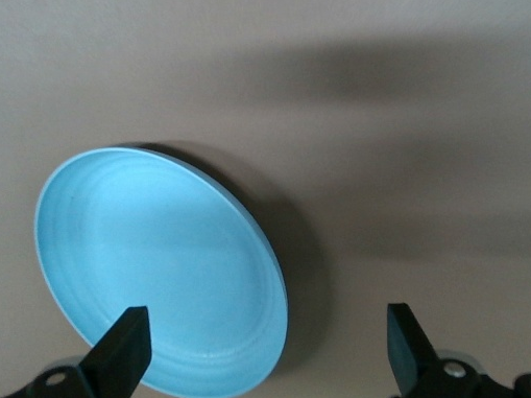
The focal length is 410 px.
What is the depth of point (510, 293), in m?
0.223
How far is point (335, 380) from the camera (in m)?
0.286
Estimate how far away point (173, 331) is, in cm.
31.0
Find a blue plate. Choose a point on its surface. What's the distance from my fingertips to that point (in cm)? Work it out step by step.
Where the fingertips would meet: at (270, 309), depth ≈ 16.4 cm
Blue plate: at (138, 228), depth ≈ 28.7 cm
Ahead = object depth − fingertip depth = 28.7 − 16.4 = 12.3 cm
Right of the fingertips ≈ -10.2 cm
Down from the fingertips ≈ -1.3 cm
Total distance = √(ahead² + right² + down²) = √(12.3² + (-10.2)² + (-1.3)²) = 16.0 cm
